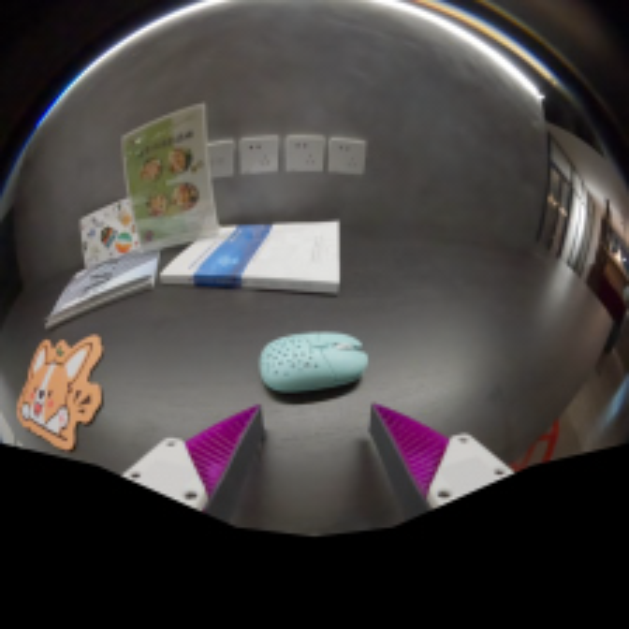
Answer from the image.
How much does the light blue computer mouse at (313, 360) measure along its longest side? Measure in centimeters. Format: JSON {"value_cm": 10.1}
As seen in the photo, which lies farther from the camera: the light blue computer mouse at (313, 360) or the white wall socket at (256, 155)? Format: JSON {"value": "white wall socket"}
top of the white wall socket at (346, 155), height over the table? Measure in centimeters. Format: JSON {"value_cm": 22.8}
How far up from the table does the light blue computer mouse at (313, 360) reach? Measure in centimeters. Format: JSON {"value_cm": 3.2}
